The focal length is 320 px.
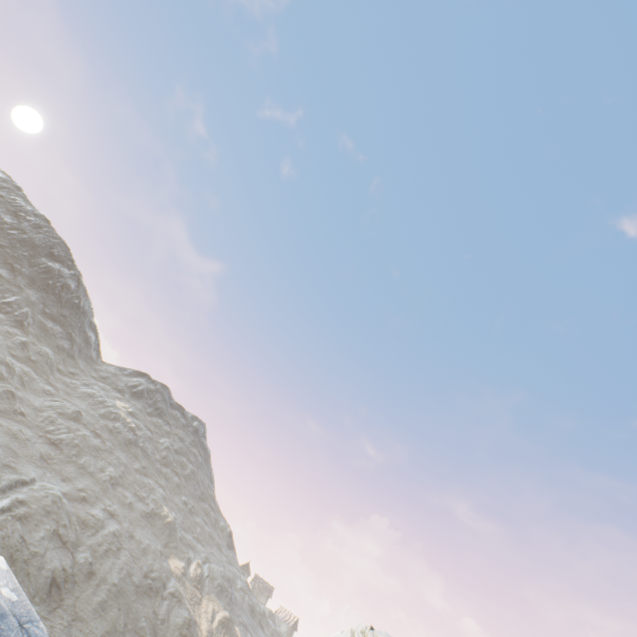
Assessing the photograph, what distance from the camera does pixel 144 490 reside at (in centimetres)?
5678

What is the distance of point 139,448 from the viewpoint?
225ft

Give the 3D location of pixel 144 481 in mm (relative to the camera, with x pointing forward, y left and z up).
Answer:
(60188, 32821, -30752)

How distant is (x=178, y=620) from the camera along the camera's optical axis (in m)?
36.2

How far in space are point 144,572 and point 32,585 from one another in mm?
18365

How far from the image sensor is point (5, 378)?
43312 mm

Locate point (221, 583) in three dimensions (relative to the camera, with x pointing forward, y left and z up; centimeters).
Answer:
(5256, 1602, -4377)

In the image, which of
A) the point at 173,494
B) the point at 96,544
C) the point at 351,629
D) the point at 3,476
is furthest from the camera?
the point at 173,494

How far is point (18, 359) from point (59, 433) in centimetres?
1706

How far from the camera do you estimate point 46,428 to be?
44.3m

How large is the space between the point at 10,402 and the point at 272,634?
6096cm

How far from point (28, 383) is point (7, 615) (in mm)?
52620

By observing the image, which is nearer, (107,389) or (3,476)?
(3,476)

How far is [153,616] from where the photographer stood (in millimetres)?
33875

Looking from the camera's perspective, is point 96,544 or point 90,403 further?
point 90,403

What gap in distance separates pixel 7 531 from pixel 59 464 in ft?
62.7

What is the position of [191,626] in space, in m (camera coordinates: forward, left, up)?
(37.00, 14.74, -35.79)

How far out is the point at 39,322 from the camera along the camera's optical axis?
6619 centimetres

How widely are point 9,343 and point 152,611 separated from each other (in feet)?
154

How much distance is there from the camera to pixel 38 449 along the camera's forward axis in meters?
39.0

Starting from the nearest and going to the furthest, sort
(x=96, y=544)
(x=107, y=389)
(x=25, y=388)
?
(x=96, y=544) < (x=25, y=388) < (x=107, y=389)

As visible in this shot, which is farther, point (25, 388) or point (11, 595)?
point (25, 388)

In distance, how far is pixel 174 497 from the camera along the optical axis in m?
68.7
